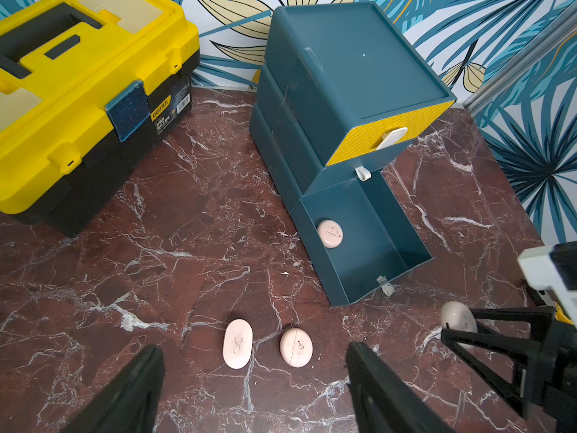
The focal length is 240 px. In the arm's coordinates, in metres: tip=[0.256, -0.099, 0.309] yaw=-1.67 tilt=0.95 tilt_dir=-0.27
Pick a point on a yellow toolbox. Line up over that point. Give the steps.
Yellow toolbox: at (61, 89)
Going straight down, the gripper lands at: (209, 345)
Error right in the image ≈ -0.192 m
Error up in the image ≈ 0.241 m
Image right, in the arm's axes = (cos(yaw), sin(yaw)) = (cos(-1.67), sin(-1.67)) = (-0.099, -0.995)
Image up, in the arm's axes = (-sin(yaw), cos(yaw)) = (0.995, -0.099)
Move = error right · image right + error up · image up = -0.192 · (-0.099, -0.995) + 0.241 · (0.995, -0.099) = (0.259, 0.167) m
Goal = tip + move = (0.256, -0.099) + (0.259, 0.167) = (0.515, 0.068) m
Length of the move = √(0.259² + 0.167²) = 0.308 m
Lined up before moving (within 0.02 m)? 0.308 ≥ 0.02, so no
